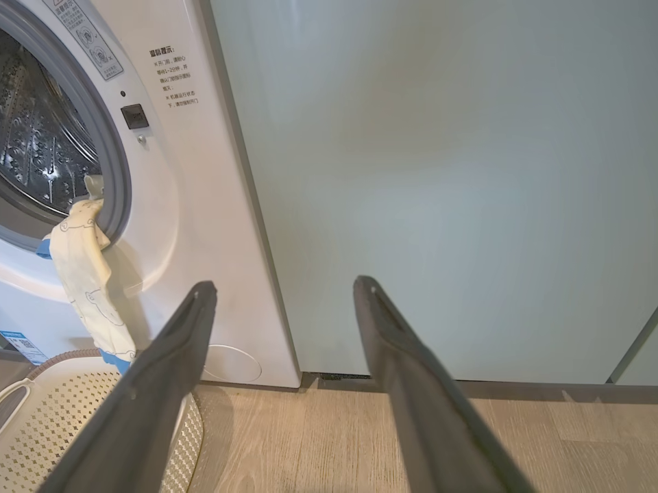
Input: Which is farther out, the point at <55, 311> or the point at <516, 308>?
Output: The point at <55, 311>.
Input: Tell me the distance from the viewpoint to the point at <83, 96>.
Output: Around 291 millimetres.
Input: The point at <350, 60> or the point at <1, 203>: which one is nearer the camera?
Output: The point at <350, 60>.
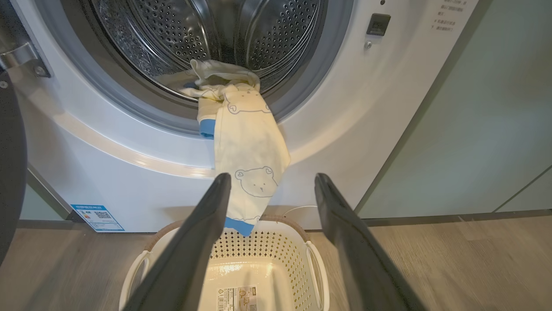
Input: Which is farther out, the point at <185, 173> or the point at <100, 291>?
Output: The point at <100, 291>.
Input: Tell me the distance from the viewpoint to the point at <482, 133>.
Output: Around 347 millimetres.
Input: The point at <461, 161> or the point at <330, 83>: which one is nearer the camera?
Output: The point at <330, 83>.
